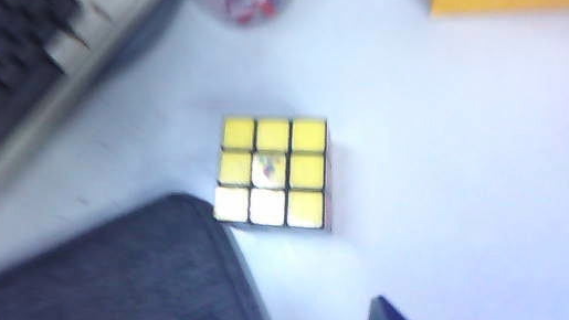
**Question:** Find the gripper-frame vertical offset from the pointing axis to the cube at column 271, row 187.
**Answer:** down 3.4 inches

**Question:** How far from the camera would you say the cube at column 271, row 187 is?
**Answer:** 10.3 inches

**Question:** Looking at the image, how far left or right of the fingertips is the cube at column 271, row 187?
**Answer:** right 1.3 inches

